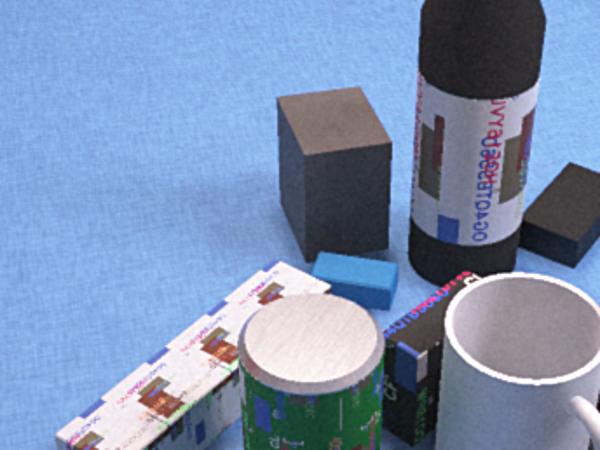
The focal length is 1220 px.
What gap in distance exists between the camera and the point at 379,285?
0.785m

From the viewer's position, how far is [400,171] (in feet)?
3.023

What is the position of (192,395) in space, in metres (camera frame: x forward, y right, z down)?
(0.681, -0.059, 0.094)

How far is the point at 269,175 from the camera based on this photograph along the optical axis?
919mm

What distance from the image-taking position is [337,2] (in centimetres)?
113.5

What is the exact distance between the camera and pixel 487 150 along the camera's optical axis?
2.430 ft

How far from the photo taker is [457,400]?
2.067ft

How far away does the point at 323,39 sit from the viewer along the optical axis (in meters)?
1.081

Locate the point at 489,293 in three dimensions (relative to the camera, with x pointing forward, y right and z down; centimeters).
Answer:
(66.3, 10.4, 3.8)

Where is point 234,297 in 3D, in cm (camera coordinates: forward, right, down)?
(74.6, -3.9, 4.4)

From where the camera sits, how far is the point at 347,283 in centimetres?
78.9

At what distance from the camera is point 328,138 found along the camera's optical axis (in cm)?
79.6
